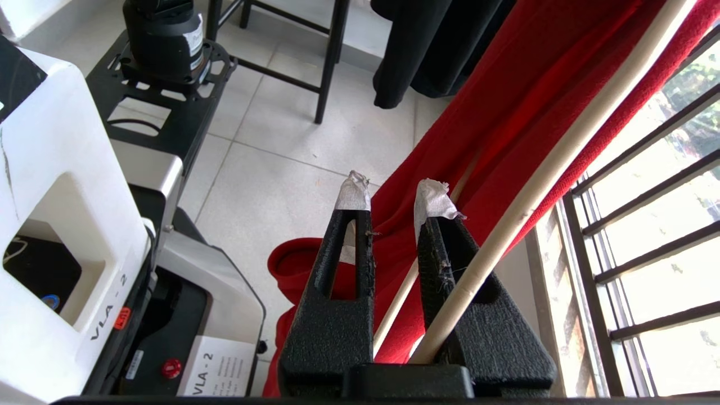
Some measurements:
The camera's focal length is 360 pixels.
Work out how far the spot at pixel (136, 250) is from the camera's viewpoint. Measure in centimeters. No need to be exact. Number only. 36
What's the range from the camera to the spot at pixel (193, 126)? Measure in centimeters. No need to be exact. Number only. 48
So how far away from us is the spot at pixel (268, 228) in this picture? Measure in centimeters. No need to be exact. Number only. 105
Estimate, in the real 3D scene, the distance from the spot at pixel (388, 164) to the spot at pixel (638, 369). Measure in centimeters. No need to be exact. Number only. 90
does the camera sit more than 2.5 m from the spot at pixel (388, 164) No.
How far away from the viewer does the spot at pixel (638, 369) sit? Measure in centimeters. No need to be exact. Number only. 75
